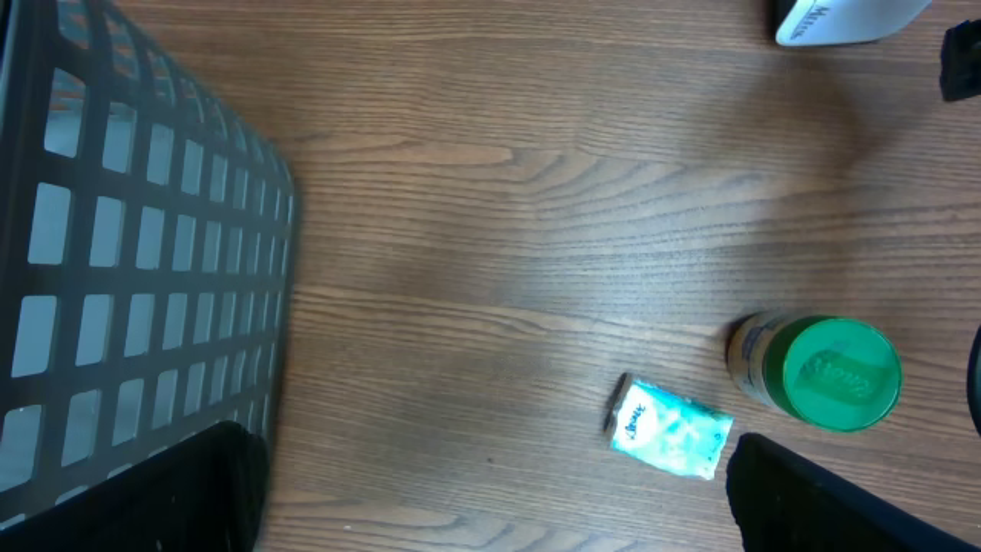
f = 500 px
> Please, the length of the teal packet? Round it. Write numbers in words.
Eight centimetres.
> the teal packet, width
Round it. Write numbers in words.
Five centimetres.
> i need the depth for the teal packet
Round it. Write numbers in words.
Thirty-four centimetres.
